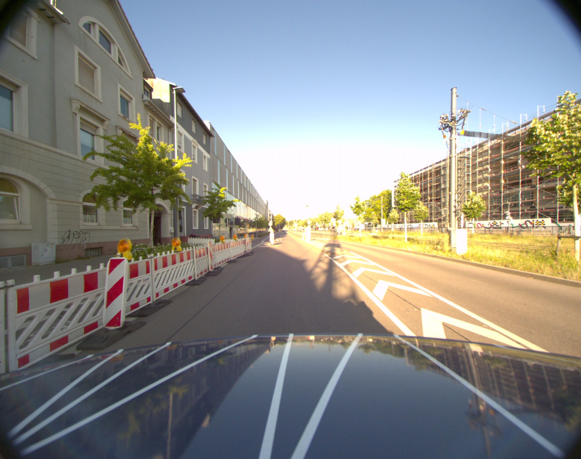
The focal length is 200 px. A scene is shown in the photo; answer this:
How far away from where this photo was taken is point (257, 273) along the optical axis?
7986 millimetres

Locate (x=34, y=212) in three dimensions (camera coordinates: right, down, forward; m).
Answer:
(-10.80, -0.80, 8.57)

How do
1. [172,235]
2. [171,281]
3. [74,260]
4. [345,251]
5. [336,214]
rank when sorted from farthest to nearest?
[336,214] > [172,235] > [345,251] > [74,260] > [171,281]

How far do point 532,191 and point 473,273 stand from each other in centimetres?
4967

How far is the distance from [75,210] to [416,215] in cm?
4406

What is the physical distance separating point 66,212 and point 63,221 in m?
0.48

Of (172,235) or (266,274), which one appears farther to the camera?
(172,235)

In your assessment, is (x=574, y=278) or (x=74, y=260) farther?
(x=74, y=260)

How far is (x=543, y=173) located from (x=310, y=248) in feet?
43.0

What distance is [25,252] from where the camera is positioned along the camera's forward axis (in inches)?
325

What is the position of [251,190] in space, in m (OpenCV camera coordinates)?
(-13.06, -13.32, 66.10)

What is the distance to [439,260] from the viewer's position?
9.33 meters

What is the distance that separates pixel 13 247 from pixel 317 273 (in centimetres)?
1180

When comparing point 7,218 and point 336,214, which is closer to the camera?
point 7,218

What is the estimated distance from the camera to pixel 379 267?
840cm

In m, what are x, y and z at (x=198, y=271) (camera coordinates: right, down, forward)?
(-2.97, 1.25, 6.47)

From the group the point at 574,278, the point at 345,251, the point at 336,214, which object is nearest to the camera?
the point at 574,278

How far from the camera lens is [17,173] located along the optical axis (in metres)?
7.95

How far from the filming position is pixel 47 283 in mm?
6531

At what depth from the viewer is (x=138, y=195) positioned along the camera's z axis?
9.24 m

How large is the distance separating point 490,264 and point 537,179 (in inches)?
140

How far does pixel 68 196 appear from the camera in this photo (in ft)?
32.2

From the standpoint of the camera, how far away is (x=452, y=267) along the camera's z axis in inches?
313
